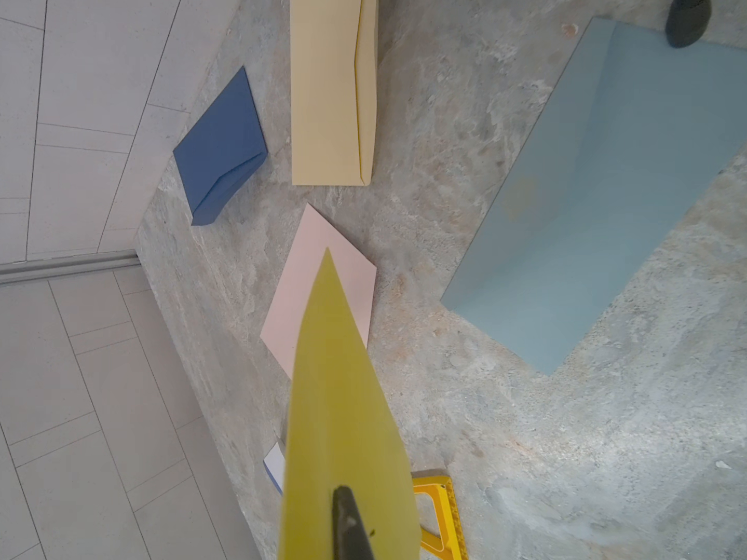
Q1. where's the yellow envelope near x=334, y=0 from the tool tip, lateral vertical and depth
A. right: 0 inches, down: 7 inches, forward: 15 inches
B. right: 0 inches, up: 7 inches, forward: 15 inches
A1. B

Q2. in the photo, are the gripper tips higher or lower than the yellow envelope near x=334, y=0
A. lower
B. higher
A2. A

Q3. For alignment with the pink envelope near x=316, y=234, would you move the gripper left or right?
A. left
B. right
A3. A

